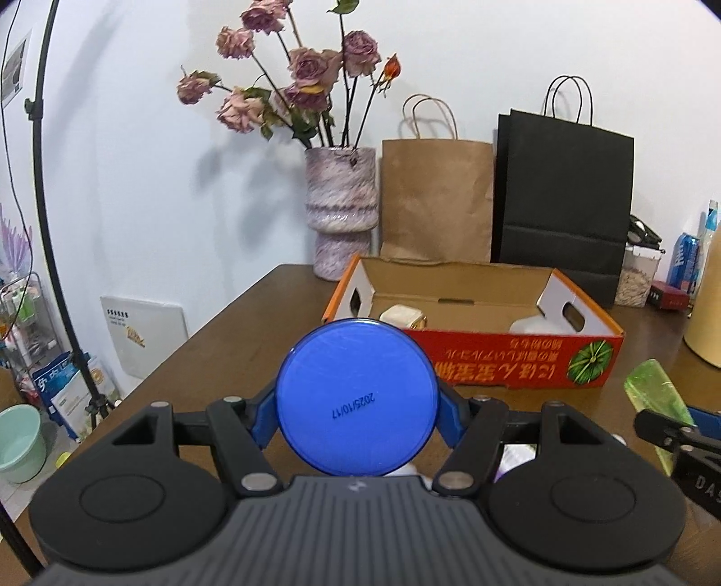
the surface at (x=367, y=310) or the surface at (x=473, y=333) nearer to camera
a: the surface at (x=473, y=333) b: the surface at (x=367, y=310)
a
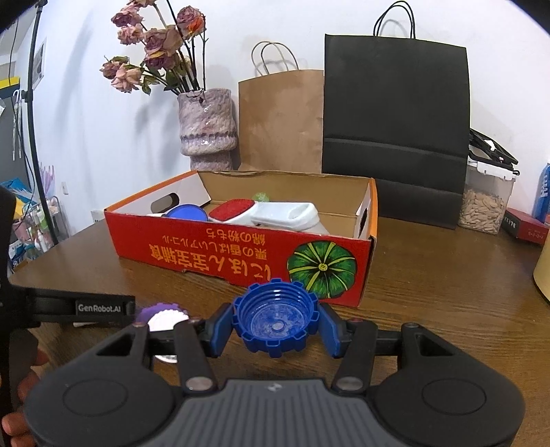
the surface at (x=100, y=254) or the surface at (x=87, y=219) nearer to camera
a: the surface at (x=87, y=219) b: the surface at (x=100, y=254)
b
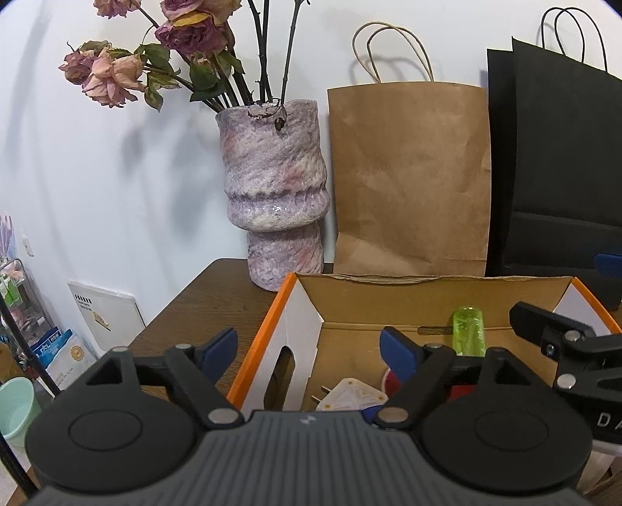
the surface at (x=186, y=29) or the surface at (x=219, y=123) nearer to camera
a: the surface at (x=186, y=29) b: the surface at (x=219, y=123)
a
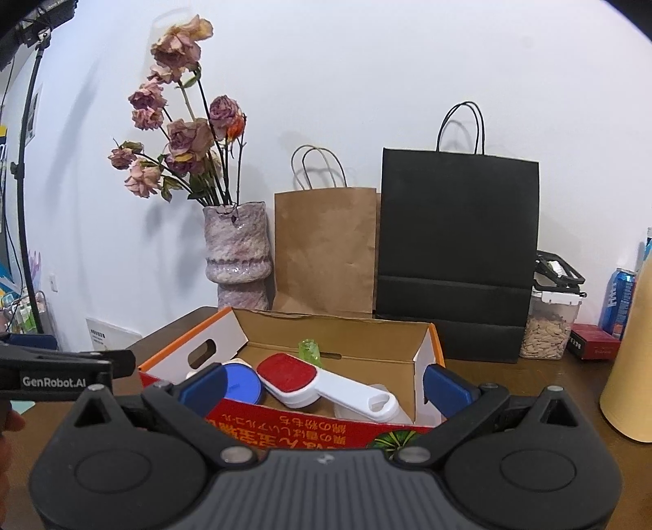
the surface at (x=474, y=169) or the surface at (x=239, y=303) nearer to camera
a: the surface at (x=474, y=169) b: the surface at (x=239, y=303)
a
